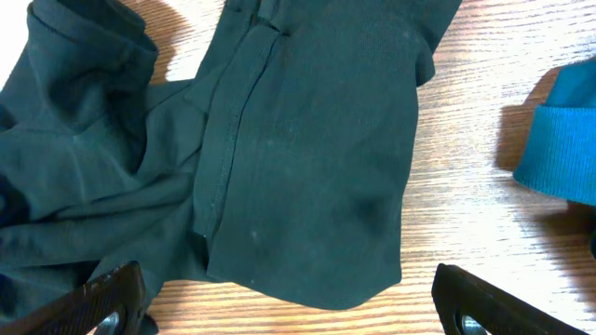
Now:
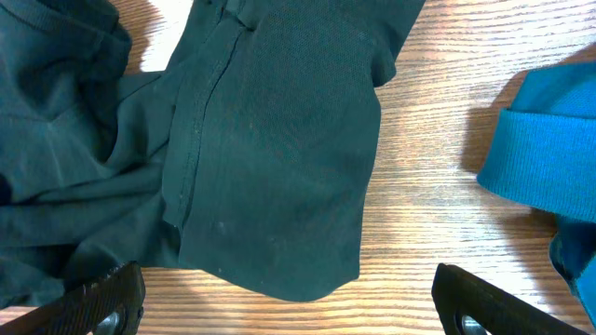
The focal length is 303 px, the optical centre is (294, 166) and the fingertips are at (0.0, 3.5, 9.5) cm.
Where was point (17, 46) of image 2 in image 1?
[49, 57]
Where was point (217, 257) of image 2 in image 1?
[248, 267]
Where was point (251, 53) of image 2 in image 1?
[290, 57]
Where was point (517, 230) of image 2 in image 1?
[554, 227]
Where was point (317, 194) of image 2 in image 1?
[356, 197]
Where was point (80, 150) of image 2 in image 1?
[108, 162]
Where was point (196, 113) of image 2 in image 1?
[232, 120]
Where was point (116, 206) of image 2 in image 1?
[142, 218]
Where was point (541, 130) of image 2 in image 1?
[582, 124]
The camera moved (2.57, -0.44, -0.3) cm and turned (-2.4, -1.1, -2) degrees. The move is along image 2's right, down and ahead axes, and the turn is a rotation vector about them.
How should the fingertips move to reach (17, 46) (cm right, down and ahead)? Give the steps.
In image 1: (49, 57)
Lens distortion: small
With the camera's turn undone = (49, 57) rotated by (2.4, 1.1, 2) degrees = (59, 36)
Disparity in x = 59 - 17 = 42 px
Pixels from centre = 59 - 294 = -235 px
Depth = (focal length × move right - pixels from centre × move ahead) / disparity = (303 × 2.57 - (-235) × (-0.3)) / 42 = (778.71 - 70.5) / 42 = 708.21 / 42 = 16.9 cm
Right of the camera ≈ -15.7 cm
Down from the camera ≈ -6.8 cm
From the fingertips = (right, down, depth) - fingertips = (-15.7, -6.8, 16.9) - (0.0, 3.5, 9.5) = (-15.7, -10.3, 7.4) cm
Between the fingers? no
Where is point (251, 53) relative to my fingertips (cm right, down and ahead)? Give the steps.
In image 1: (290, 57)
Lens distortion: small
With the camera's turn undone = (290, 57) rotated by (2.4, 1.1, 2) degrees = (300, 42)
Disparity in x = 300 - 251 = 49 px
Pixels from centre = 300 - 294 = 6 px
Depth = (focal length × move right - pixels from centre × move ahead) / disparity = (303 × 2.57 - 6 × (-0.3)) / 49 = (778.71 - (-1.8)) / 49 = 780.51 / 49 = 15.9 cm
Right of the camera = (x - centre x) × depth / focal length = (251 - 294) × 15.9 / 303 = -2.3 cm
Down from the camera = (y - centre y) × depth / focal length = (53 - 166) × 15.9 / 303 = -5.9 cm
From the fingertips = (right, down, depth) - fingertips = (-2.3, -5.9, 15.9) - (0.0, 3.5, 9.5) = (-2.3, -9.4, 6.4) cm
Between the fingers? no
